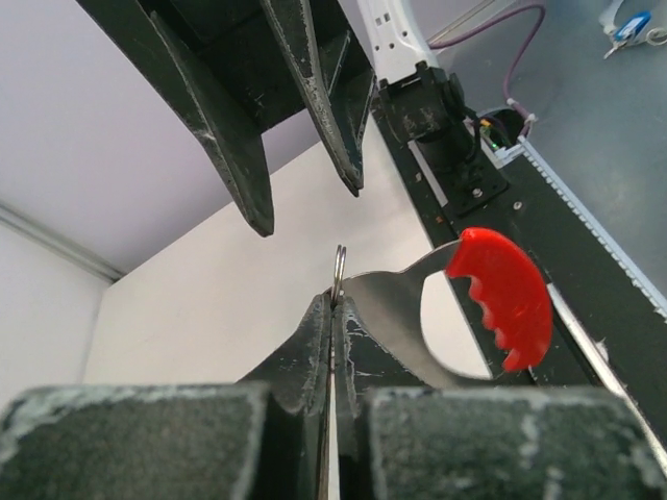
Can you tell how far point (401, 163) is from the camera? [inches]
26.3 inches.
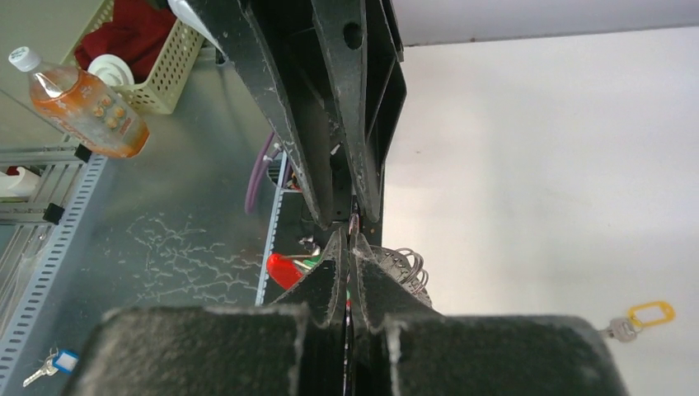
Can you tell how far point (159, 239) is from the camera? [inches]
21.2 inches.
